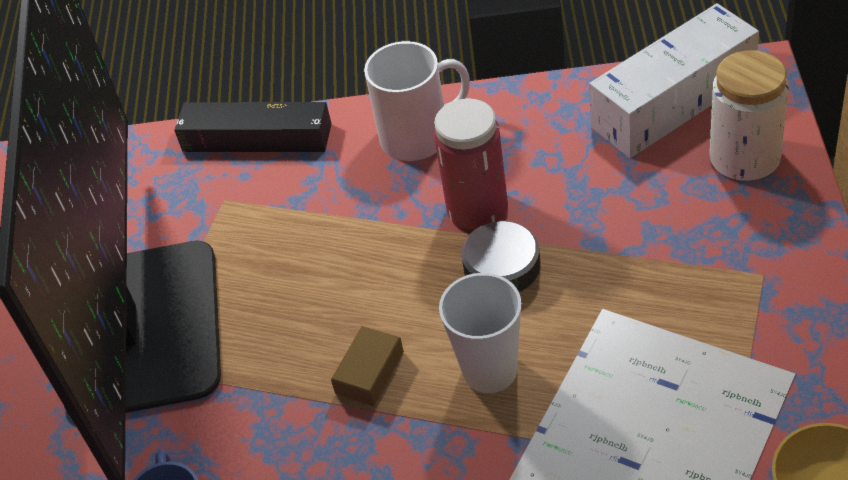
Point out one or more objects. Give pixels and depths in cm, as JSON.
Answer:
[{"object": "jar", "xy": [471, 163], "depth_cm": 144.8}, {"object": "monitor", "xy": [88, 246], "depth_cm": 131.3}]

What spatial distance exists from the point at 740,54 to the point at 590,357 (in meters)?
0.374

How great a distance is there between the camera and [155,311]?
1506 millimetres

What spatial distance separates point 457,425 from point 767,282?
0.368 meters

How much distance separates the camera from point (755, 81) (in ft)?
4.744

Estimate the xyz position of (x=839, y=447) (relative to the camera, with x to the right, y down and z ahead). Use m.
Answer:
(0.397, 0.198, 1.291)

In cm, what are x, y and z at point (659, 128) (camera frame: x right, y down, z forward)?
(27.5, -13.0, 157.9)

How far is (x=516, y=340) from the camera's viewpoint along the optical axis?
1.343 metres

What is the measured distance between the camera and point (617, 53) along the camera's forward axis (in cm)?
302.1

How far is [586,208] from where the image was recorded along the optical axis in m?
1.538

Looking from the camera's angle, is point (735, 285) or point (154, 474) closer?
point (154, 474)

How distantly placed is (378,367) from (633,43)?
1.813 metres

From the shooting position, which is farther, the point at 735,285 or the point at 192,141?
the point at 192,141

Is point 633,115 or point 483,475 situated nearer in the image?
point 483,475

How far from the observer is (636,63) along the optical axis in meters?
1.574

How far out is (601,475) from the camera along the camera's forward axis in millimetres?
1314

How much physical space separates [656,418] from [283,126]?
583 millimetres

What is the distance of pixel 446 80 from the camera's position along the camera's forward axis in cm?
303.4
